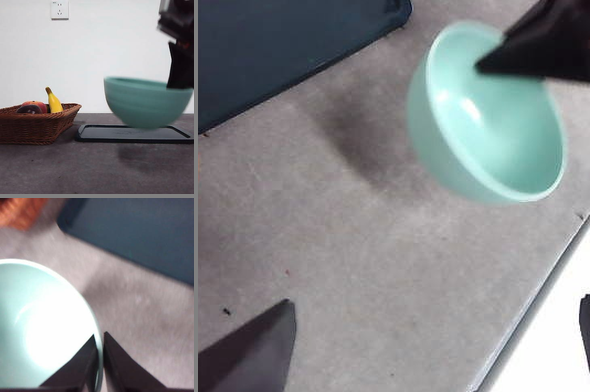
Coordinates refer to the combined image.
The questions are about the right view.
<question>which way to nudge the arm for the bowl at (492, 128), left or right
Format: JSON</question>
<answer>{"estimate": "right"}</answer>
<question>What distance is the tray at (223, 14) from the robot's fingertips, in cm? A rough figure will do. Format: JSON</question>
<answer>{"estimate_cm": 35}</answer>
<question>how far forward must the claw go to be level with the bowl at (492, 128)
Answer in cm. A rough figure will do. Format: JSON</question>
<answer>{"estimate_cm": 28}</answer>
